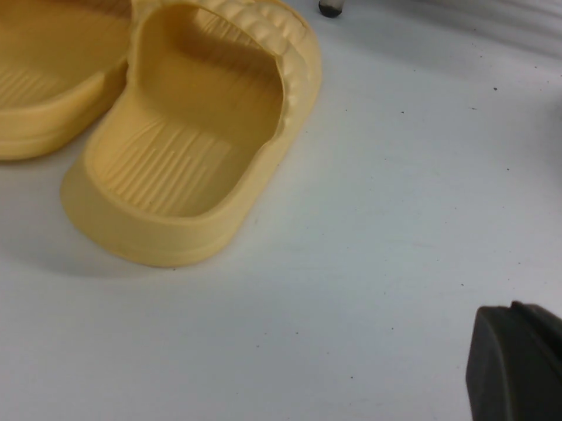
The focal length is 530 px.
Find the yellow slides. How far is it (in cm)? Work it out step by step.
Position in the image: (184, 134)
Edges: (118, 97), (282, 160)
Apparent size = sqrt((282 - 118)**2 + (160 - 97)**2) = 176 px
Real size ~ 9.1 cm
Distance = focal length * real size / apparent size = 530 * 9.1 / 176 = 27.4 cm
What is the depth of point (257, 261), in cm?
25.8
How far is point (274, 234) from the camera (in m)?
0.272
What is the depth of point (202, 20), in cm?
34.0
